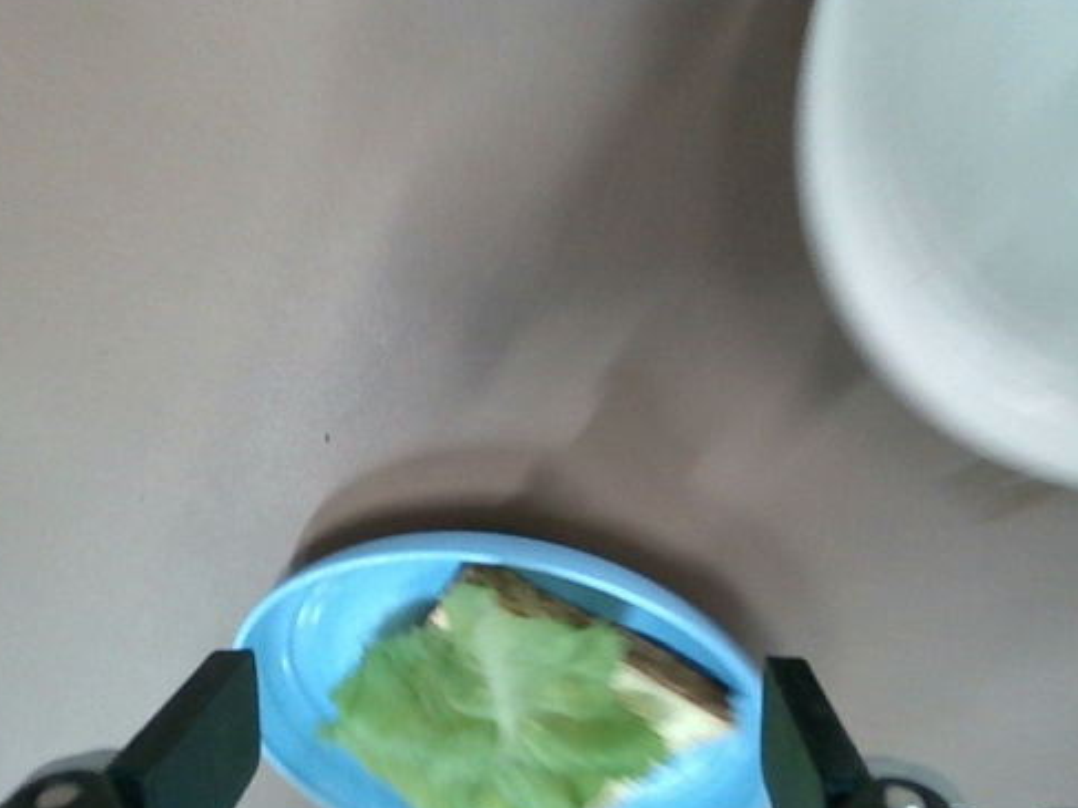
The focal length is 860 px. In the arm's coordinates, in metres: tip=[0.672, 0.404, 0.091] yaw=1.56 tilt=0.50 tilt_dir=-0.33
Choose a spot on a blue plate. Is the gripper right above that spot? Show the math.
Blue plate: pixel (698, 806)
Going straight down, the gripper lands at: (587, 390)
Error right in the image ≈ 0.045 m
Error up in the image ≈ -0.181 m
Image right, in the arm's axes = (cos(yaw), sin(yaw)) = (cos(1.56), sin(1.56)) = (0.011, 1.000)
Image up, in the arm's axes = (-sin(yaw), cos(yaw)) = (-1.000, 0.011)
Move = error right · image right + error up · image up = 0.045 · (0.011, 1.000) + (-0.181) · (-1.000, 0.011) = (0.181, 0.043) m
Goal = tip + move = (0.672, 0.404) + (0.181, 0.043) = (0.853, 0.447) m
Length of the move = √(0.181² + 0.043²) = 0.186 m
Lined up (within 0.02 m)? 0.186 ≥ 0.02, so no
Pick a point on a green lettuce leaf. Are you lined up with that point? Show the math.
Green lettuce leaf: pixel (492, 718)
Going straight down, the gripper lands at: (587, 390)
Error right in the image ≈ -0.027 m
Error up in the image ≈ -0.113 m
Image right, in the arm's axes = (cos(yaw), sin(yaw)) = (cos(1.56), sin(1.56)) = (0.011, 1.000)
Image up, in the arm's axes = (-sin(yaw), cos(yaw)) = (-1.000, 0.011)
Move = error right · image right + error up · image up = -0.027 · (0.011, 1.000) + (-0.113) · (-1.000, 0.011) = (0.113, -0.028) m
Goal = tip + move = (0.672, 0.404) + (0.113, -0.028) = (0.785, 0.376) m
Length of the move = √(0.113² + (-0.028)²) = 0.116 m
Lined up (within 0.02 m)? 0.116 ≥ 0.02, so no
